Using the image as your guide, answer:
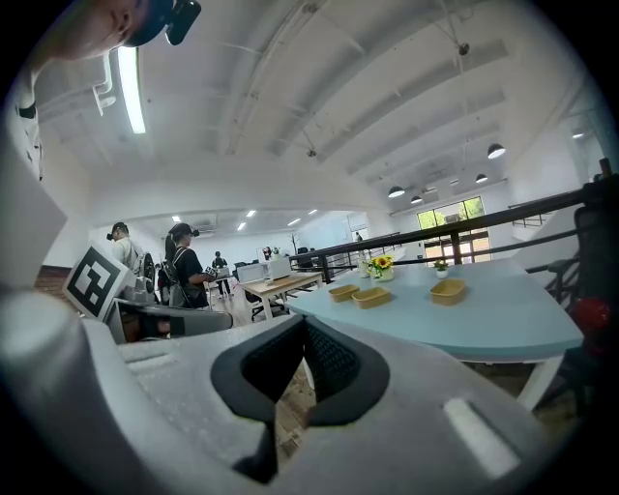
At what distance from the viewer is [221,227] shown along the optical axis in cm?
518.7

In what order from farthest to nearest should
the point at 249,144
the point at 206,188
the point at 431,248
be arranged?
the point at 431,248 → the point at 249,144 → the point at 206,188

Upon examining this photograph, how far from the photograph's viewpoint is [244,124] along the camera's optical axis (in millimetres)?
2041

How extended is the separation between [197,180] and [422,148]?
5.789 m

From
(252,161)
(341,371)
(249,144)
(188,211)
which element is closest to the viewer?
(341,371)

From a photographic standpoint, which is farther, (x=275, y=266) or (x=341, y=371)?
(x=275, y=266)

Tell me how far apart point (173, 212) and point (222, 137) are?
1648 mm

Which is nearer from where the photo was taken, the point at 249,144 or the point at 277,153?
the point at 249,144

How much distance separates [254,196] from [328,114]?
92.59 inches

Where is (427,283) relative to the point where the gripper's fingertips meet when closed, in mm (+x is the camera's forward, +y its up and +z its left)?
(517, -153, -630)

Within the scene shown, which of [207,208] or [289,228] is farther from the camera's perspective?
[289,228]

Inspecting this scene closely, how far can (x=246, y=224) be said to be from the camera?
535.2 centimetres

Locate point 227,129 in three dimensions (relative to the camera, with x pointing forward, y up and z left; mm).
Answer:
(2017, 2035, 1394)

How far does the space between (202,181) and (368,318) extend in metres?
3.272

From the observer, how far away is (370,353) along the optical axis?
58mm

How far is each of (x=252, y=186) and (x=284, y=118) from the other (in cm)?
154.1

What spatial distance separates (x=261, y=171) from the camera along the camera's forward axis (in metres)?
3.115

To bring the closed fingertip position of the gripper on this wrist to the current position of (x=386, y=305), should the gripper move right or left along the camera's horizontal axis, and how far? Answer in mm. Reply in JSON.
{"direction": "right", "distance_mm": 344}

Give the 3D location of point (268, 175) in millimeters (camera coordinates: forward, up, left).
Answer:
(3201, 1606, 895)

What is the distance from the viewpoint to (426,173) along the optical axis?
4.283 metres

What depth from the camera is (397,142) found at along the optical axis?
3216mm

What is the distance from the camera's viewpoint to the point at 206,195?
237.8cm

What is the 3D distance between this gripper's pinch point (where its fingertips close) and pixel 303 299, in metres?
0.847

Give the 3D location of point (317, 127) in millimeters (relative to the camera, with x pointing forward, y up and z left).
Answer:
(2728, 2573, -243)

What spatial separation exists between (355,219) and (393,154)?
104.88 inches

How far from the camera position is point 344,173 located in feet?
15.591

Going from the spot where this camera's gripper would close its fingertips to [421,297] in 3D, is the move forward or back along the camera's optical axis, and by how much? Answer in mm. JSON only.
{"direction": "forward", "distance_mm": 410}
